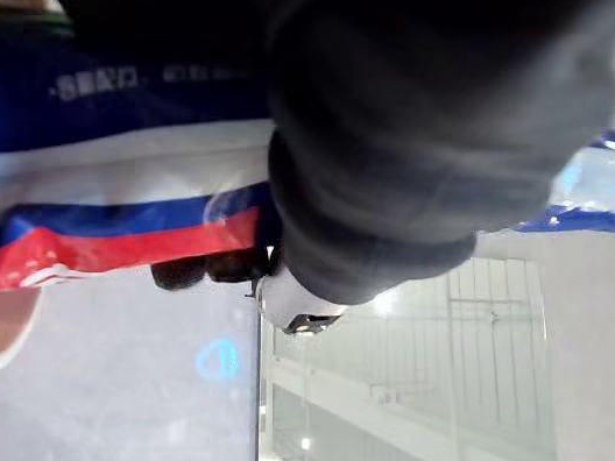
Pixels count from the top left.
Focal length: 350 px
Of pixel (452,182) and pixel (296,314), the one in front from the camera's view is pixel (452,182).
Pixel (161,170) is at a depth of 8 centimetres.
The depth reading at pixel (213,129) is 8 centimetres.
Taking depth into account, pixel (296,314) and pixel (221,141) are 6 centimetres apart.
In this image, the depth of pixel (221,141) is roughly 8 centimetres.
